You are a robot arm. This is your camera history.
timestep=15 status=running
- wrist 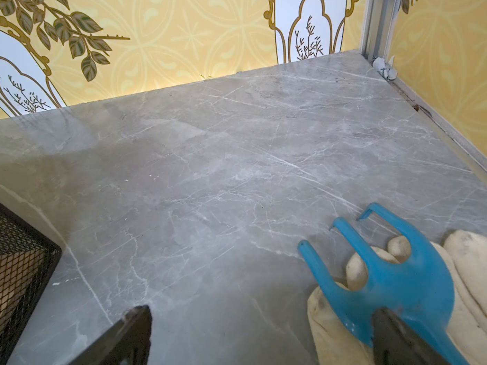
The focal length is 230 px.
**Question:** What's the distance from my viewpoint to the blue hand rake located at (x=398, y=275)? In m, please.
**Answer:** ~0.140 metres

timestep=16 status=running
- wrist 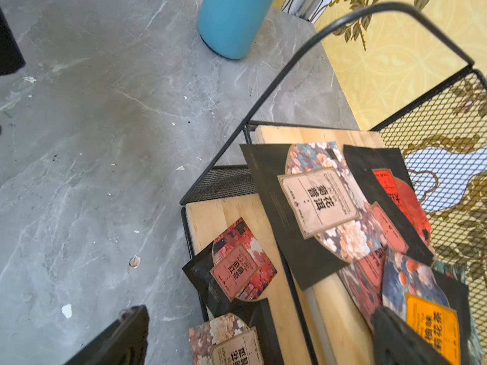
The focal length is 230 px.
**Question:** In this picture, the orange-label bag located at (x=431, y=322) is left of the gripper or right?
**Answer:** Right

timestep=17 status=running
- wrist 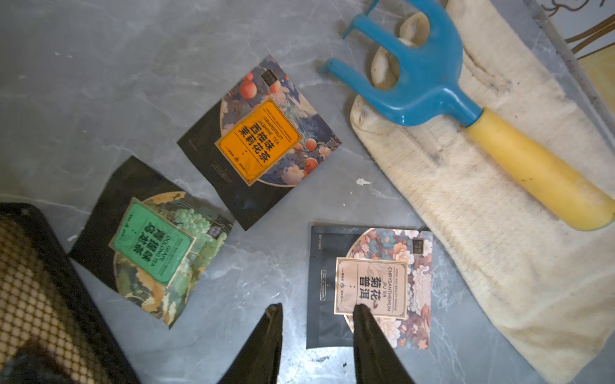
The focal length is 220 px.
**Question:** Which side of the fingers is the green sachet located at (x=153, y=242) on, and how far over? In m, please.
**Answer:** Left 0.113 metres

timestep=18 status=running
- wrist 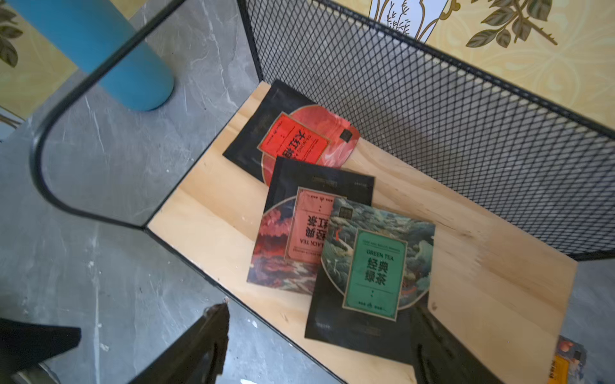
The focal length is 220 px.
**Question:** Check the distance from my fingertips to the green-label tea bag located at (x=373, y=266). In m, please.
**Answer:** ~0.070 metres

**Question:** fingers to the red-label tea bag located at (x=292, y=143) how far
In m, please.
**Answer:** ~0.123 metres

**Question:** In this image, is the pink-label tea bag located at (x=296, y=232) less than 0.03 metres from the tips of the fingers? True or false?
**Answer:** False

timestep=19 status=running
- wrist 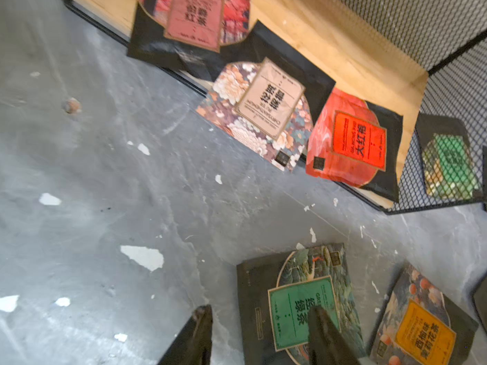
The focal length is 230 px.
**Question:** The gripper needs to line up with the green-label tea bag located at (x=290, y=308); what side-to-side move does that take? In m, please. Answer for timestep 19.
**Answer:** Right 0.024 metres

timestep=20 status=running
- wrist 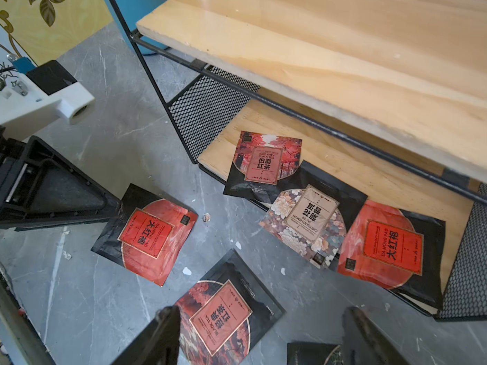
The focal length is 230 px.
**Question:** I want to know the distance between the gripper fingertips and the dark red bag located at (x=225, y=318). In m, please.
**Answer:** ~0.149 metres

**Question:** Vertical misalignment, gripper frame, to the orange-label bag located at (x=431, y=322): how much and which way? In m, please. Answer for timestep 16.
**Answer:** Down 0.055 metres

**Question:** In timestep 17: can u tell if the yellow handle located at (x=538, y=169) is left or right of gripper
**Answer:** Right

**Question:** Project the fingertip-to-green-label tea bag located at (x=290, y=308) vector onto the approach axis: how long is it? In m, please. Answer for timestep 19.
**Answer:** ~0.052 metres

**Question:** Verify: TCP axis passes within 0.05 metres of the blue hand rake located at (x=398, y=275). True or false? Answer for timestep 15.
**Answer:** False

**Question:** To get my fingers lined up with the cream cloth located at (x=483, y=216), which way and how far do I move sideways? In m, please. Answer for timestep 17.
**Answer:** Right 0.123 metres

